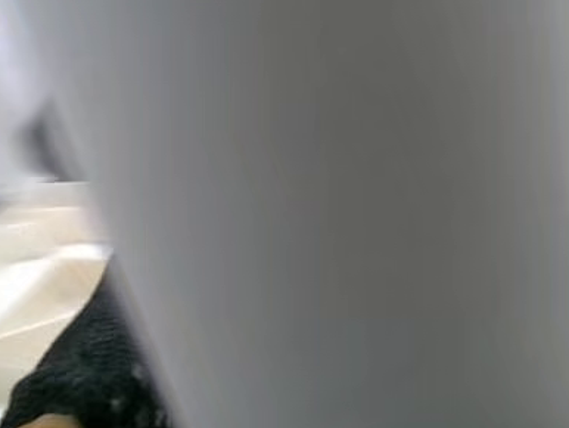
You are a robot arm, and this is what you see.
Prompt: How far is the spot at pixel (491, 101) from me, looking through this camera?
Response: The camera is 2.0 in from the spot at pixel (491, 101).

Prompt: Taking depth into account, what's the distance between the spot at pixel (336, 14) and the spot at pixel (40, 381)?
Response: About 1.8 in.

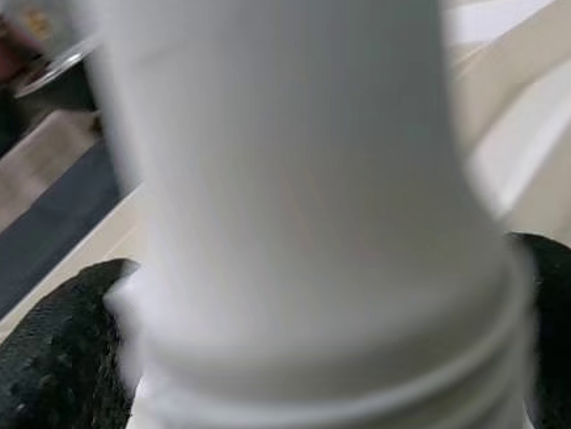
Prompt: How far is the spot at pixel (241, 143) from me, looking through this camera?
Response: The camera is 2.2 in from the spot at pixel (241, 143).

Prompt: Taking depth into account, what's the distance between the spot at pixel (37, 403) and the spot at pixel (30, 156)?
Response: About 42.1 in.

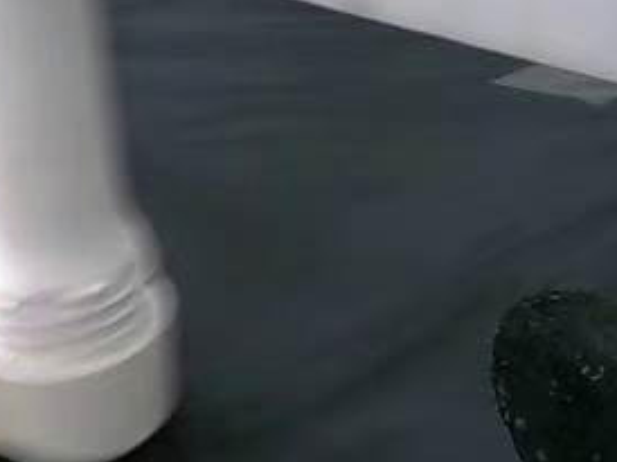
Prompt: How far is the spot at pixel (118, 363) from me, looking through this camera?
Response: The camera is 9.8 in from the spot at pixel (118, 363).

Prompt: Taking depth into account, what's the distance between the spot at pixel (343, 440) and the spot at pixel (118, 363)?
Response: About 2.8 in.

